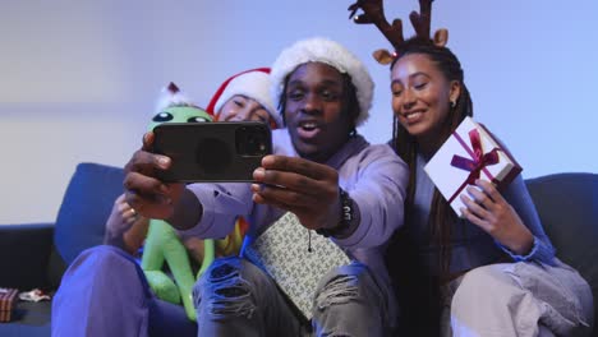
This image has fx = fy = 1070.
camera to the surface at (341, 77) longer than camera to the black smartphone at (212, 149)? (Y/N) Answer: Y
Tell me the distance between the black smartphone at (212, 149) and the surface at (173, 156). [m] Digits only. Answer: 0.05
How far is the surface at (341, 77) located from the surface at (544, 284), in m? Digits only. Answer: 0.47
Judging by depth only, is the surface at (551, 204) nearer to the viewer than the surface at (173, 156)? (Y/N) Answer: N
